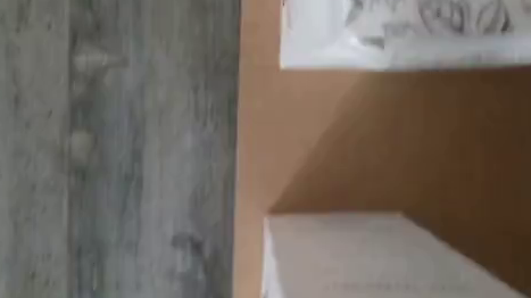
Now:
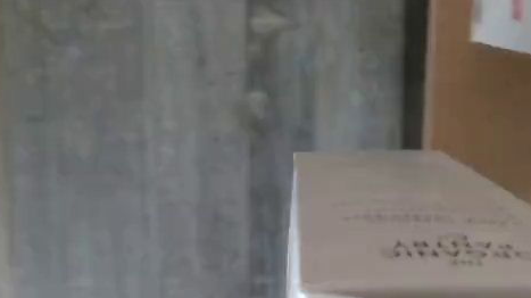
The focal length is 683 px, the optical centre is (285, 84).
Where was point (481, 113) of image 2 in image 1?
[294, 143]
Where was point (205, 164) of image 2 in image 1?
[19, 214]
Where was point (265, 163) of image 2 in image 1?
[88, 212]
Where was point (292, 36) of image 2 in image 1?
[119, 75]
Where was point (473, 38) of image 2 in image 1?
[281, 63]
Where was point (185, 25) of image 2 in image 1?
[2, 62]
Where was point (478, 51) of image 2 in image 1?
[288, 77]
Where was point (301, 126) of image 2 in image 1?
[129, 172]
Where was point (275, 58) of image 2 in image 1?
[100, 98]
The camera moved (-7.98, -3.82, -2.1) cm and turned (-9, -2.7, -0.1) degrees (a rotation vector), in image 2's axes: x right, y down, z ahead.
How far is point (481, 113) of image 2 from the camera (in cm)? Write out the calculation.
Match in image 1: (294, 143)
Lens distortion: small
Corrected for the turn = (294, 143) rotated by (9, 2.7, 0.1) degrees = (326, 36)
Disparity in x = 326 - 481 = -155 px
Pixels from centre = 326 - 285 = 41 px
Depth = (focal length * move right - pixels from centre * move ahead) / disparity = (683 * (-7.98) - 41 * (-2.1)) / (-155) = (-5450.34 - (-86.1)) / (-155) = -5364.24 / (-155) = 34.6 cm
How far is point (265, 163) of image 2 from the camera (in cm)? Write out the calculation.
Match in image 1: (88, 212)
Lens distortion: small
Corrected for the turn = (88, 212) rotated by (9, 2.7, 0.1) degrees = (125, 102)
Disparity in x = 125 - 265 = -140 px
Pixels from centre = 125 - 285 = -160 px
Depth = (focal length * move right - pixels from centre * move ahead) / disparity = (683 * (-7.98) - (-160) * (-2.1)) / (-140) = (-5450.34 - 336) / (-140) = -5786.34 / (-140) = 41.3 cm
